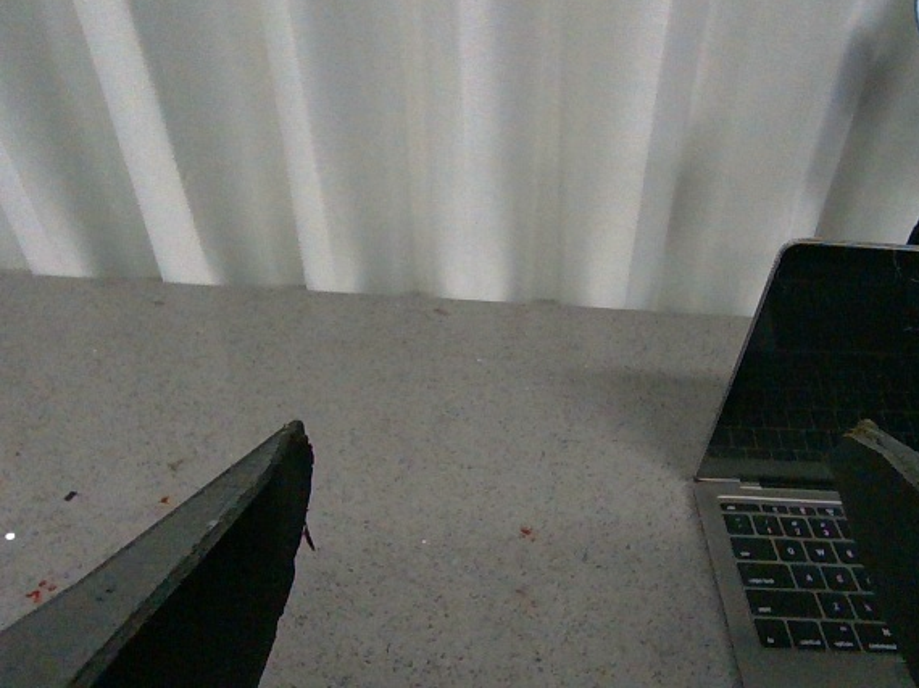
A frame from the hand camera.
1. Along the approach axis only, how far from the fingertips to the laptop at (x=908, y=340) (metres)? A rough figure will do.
0.23 m.
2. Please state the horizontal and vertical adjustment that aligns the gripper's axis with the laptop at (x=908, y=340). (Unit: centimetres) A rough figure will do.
Right by 22 cm / down by 13 cm.
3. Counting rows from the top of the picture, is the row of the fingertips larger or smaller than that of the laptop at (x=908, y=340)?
Larger.
